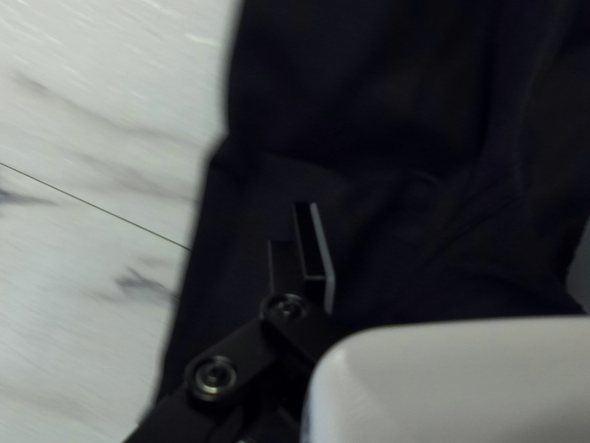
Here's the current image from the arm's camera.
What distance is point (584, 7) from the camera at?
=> 19.7 centimeters, roughly.
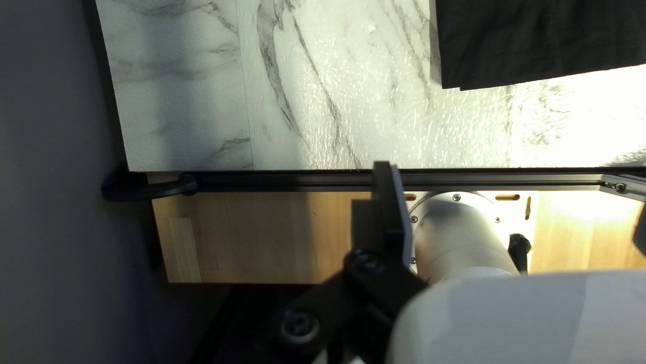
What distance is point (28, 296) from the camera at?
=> 42.9 centimeters, roughly.
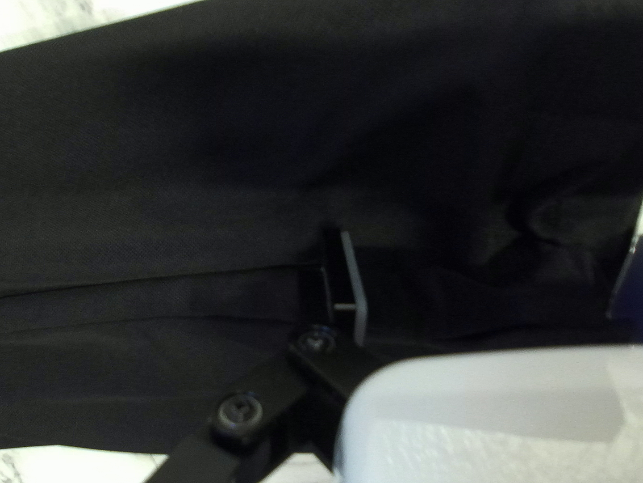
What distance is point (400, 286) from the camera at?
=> 16.3 centimeters, roughly.
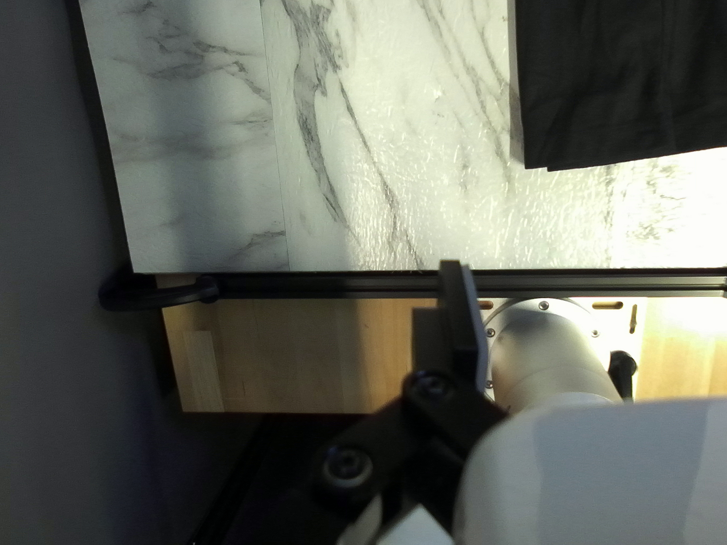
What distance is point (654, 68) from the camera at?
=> 41.7 centimeters, roughly.
